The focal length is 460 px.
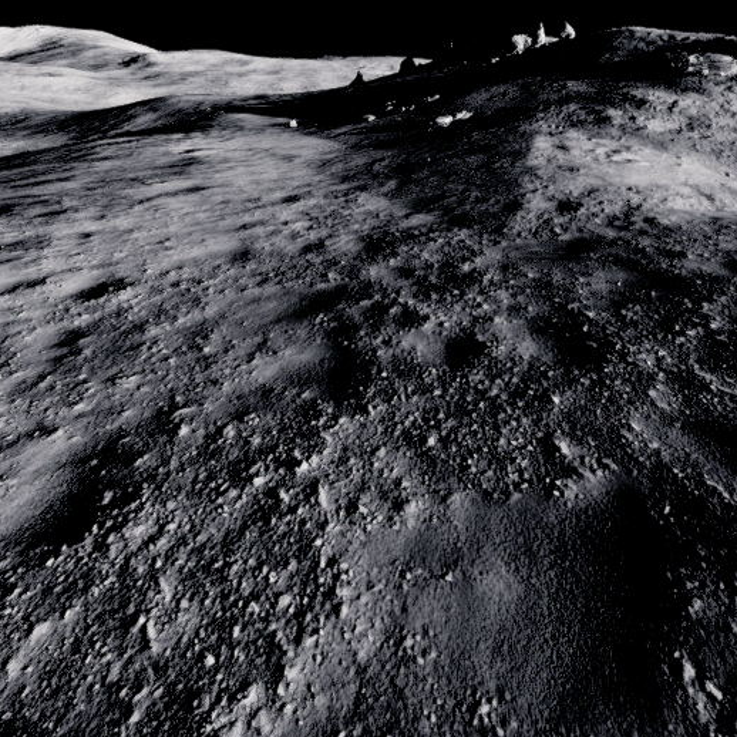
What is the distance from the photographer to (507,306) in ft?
17.0

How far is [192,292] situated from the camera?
19.4ft

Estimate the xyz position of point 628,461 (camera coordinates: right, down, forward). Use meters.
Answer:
(1.64, 0.59, 2.95)

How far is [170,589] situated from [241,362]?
7.64 ft

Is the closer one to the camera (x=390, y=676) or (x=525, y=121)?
(x=390, y=676)

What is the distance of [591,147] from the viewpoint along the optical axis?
14184 mm

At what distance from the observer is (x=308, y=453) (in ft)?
10.3

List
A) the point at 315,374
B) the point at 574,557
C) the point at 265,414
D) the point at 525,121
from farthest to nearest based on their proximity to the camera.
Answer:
1. the point at 525,121
2. the point at 315,374
3. the point at 265,414
4. the point at 574,557

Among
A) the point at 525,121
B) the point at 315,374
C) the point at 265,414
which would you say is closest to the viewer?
the point at 265,414

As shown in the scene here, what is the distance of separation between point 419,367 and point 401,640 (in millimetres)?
2398

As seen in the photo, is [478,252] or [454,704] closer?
[454,704]

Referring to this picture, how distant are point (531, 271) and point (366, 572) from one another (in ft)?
16.3

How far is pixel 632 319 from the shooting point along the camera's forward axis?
4.71 meters

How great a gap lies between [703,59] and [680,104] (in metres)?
8.61

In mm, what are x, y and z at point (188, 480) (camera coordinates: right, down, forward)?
(-1177, 728, 2923)

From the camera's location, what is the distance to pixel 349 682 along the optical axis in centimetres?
189

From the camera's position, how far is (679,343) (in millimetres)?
4222

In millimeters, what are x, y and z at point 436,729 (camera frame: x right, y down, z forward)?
(254, 1372, 1742)

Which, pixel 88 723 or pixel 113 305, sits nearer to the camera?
pixel 88 723

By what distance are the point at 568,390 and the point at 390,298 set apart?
8.18 ft

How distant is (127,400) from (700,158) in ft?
56.7

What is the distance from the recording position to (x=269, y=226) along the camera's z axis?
340 inches

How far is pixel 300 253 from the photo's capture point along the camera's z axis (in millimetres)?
7244
